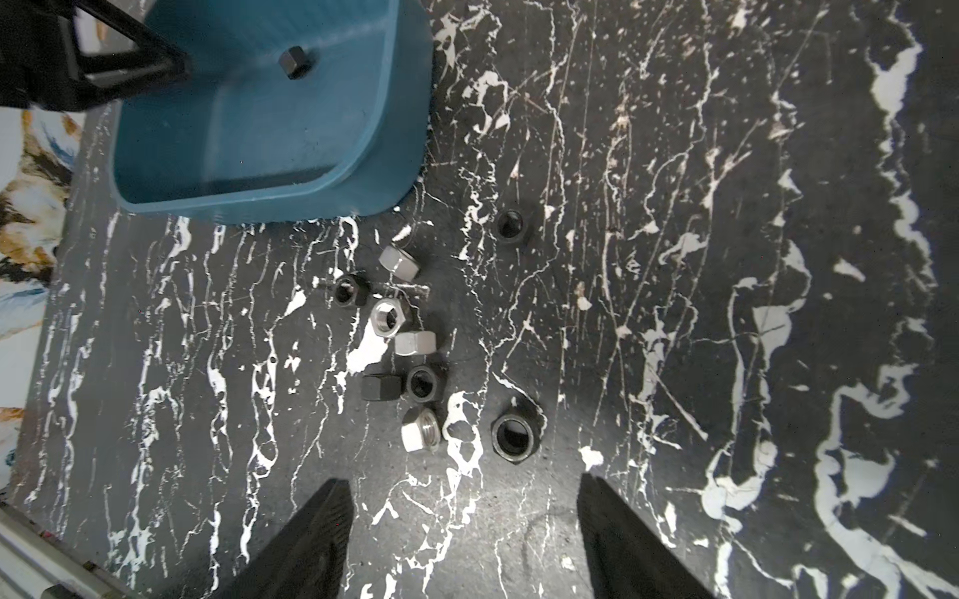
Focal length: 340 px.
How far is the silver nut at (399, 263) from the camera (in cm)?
19.9
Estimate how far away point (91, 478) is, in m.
0.323
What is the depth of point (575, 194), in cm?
18.9
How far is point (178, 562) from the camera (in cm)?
26.8
